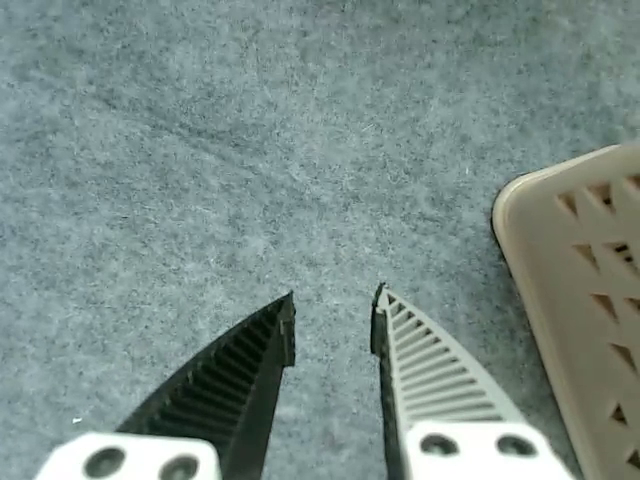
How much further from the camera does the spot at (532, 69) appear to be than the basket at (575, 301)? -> ~3.9 centimeters
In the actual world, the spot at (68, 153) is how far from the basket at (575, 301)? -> ~19.3 centimeters
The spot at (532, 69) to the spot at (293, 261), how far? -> ~12.4 centimeters
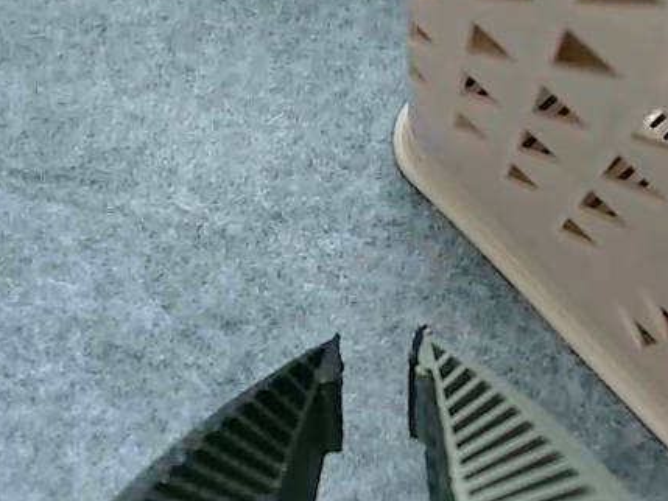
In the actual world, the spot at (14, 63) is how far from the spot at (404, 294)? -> ~13.2 centimeters
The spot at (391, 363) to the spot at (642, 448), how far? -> ~6.4 centimeters
